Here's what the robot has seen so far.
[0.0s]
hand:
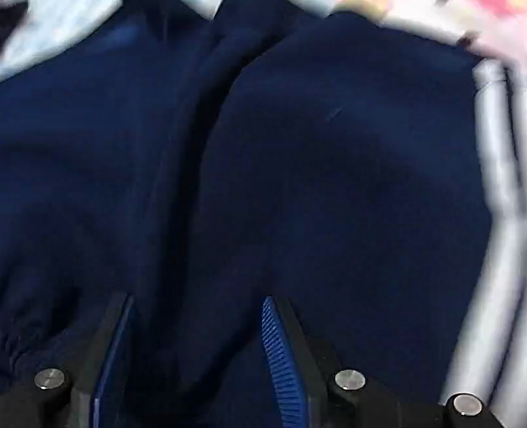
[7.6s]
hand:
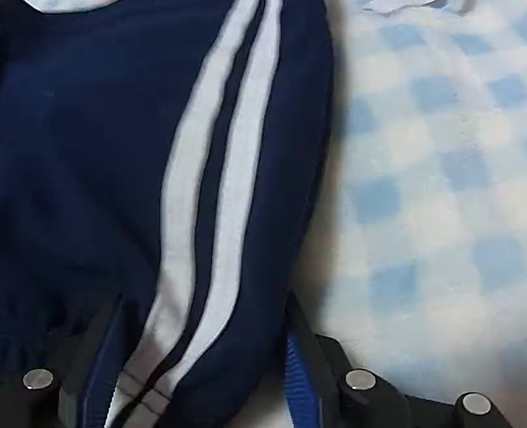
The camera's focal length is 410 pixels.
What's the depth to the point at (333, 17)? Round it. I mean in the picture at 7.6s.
About 15 centimetres
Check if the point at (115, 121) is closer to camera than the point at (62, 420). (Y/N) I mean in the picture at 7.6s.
N
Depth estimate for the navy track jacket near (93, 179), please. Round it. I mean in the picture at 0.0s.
About 16 centimetres
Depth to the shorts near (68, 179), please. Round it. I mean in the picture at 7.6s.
About 14 centimetres
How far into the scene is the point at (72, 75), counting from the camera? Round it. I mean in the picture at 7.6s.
About 18 centimetres
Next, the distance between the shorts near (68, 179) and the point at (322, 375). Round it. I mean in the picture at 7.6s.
About 12 centimetres
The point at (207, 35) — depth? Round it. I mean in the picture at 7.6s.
About 17 centimetres
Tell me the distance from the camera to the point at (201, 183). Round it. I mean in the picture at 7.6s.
About 13 centimetres
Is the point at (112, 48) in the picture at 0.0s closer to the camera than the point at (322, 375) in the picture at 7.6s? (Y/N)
N
